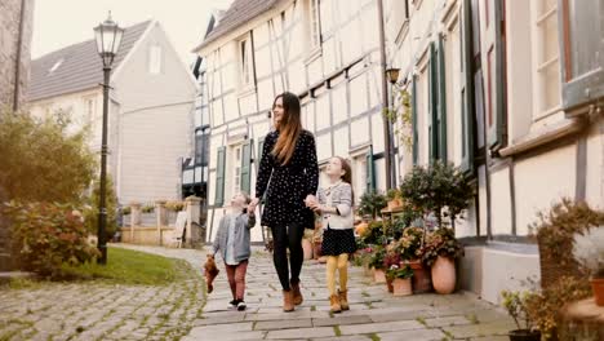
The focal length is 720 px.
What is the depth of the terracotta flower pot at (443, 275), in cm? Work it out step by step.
Opposite edges: (443, 256), (443, 294)
Physical size ≈ 33.9 cm
Apparent size = 294 - 256 = 38 px
Distance from the camera = focal length · physical size / apparent size = 720 · 33.9 / 38 = 642.3 cm
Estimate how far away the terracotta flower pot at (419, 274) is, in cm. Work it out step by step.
Opposite edges: (415, 260), (424, 293)
Physical size ≈ 31.9 cm
Apparent size = √((424 - 415)² + (293 - 260)²) = 34 px
Distance from the camera = focal length · physical size / apparent size = 720 · 31.9 / 34 = 675.5 cm
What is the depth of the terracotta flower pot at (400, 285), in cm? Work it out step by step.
Opposite edges: (392, 286), (412, 286)
Physical size ≈ 18.3 cm
Apparent size = 412 - 392 = 20 px
Distance from the camera = focal length · physical size / apparent size = 720 · 18.3 / 20 = 658.8 cm
